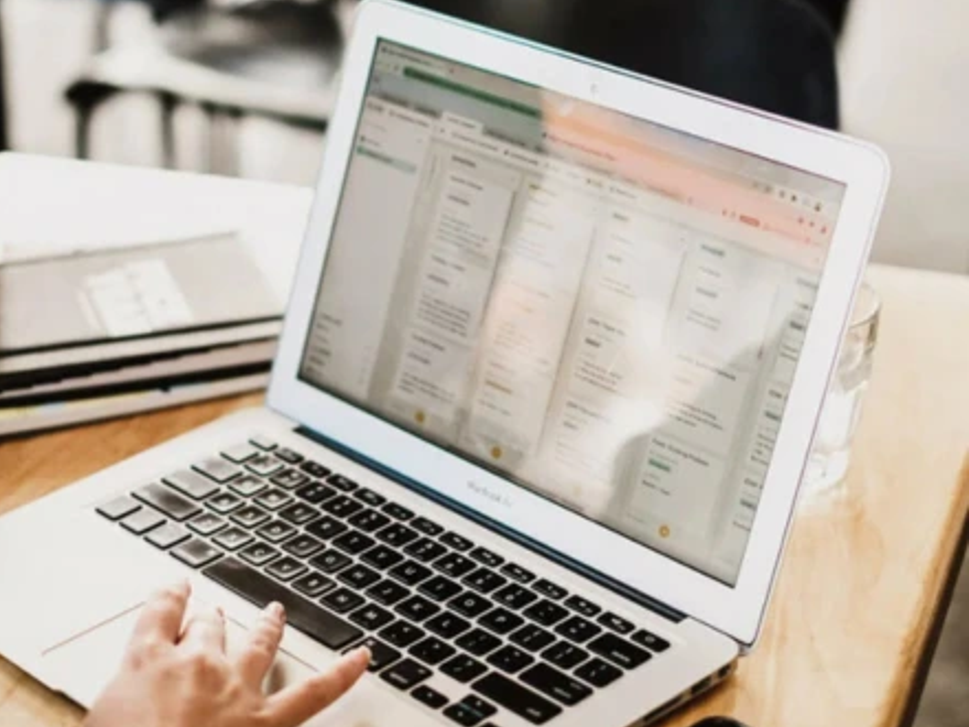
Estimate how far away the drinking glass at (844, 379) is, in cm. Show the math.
Opposite edges: (867, 282), (811, 500)
Actual size ≈ 15.1 cm
Apparent size = √((867 − 811)² + (500 − 282)²) = 225 px
Focal length ≈ 1460 px
Distance = focal length × actual size / apparent size = 1460 × 15.1 / 225 = 98.0 cm
